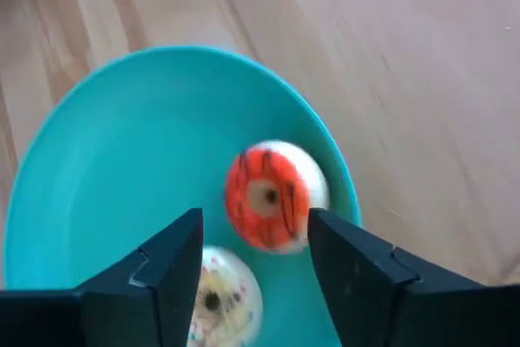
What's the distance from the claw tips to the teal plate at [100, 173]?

About 12.2 cm

